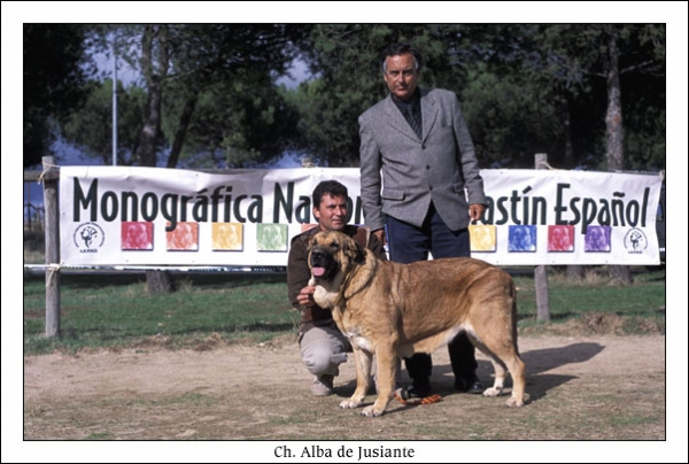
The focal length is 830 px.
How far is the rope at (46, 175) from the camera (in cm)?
971.1
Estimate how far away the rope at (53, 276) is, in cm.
971.9
